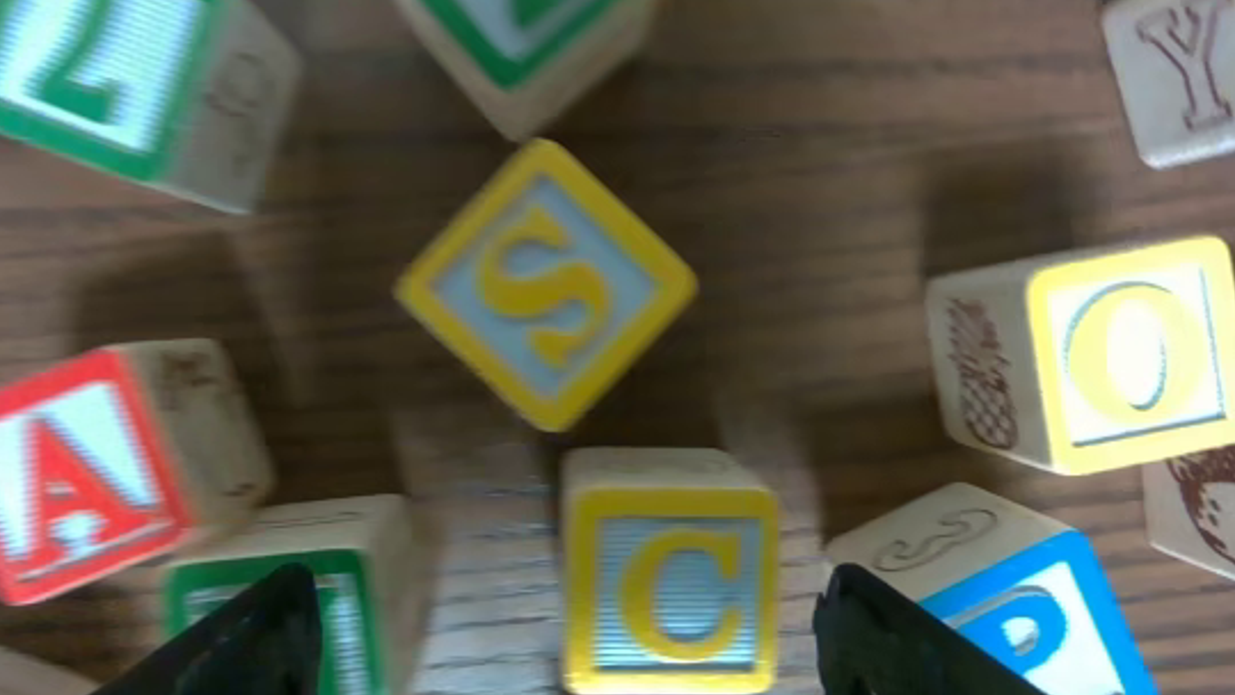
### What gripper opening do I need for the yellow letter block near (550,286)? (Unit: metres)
~0.030 m

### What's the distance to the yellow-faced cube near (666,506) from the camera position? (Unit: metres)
~0.102 m

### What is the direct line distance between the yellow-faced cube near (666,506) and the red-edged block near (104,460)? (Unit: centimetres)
~7.7 cm

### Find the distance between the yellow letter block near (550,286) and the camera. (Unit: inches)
~4.0 in

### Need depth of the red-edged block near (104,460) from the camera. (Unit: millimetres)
~101 mm

